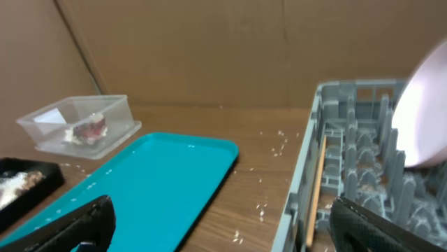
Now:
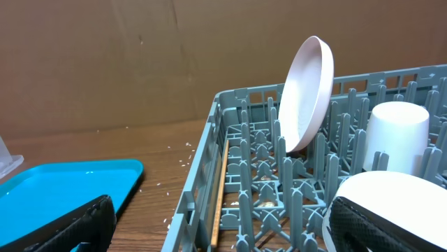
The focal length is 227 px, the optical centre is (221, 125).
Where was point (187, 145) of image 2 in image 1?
[279, 134]
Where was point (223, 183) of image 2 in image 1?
[319, 183]
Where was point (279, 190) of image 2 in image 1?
[385, 205]
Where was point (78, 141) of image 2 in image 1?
[180, 115]
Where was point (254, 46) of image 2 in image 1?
[372, 33]
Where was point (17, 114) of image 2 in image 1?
[137, 86]
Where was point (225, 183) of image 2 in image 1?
[322, 184]
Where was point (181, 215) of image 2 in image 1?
[289, 217]
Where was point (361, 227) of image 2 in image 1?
on the gripper
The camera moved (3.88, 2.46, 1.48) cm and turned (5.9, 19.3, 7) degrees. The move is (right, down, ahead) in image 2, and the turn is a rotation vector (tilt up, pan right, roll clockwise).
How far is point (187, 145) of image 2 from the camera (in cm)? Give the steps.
Match in image 1: (279, 134)
Lens distortion: small
With the camera's turn undone = (279, 134) rotated by (-5.9, -19.3, -7) degrees = (204, 155)
Shift in x = 204 - 187 = 17 px
Pixels from centre = 204 - 221 = -17 px
Depth = (focal length * move right - pixels from centre * move ahead) / shift = (227 * 3.88 - (-17) * 1.48) / 17 = (880.76 - (-25.16)) / 17 = 905.92 / 17 = 53.3 cm
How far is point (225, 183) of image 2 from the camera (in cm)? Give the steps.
Match in image 1: (322, 184)
Lens distortion: small
With the camera's turn undone = (322, 184) rotated by (-5.9, -19.3, -7) degrees = (249, 196)
Shift in x = 249 - 225 = 24 px
Pixels from centre = 249 - 221 = 28 px
Depth = (focal length * move right - pixels from centre * move ahead) / shift = (227 * 3.88 - 28 * 1.48) / 24 = (880.76 - 41.44) / 24 = 839.32 / 24 = 35.0 cm
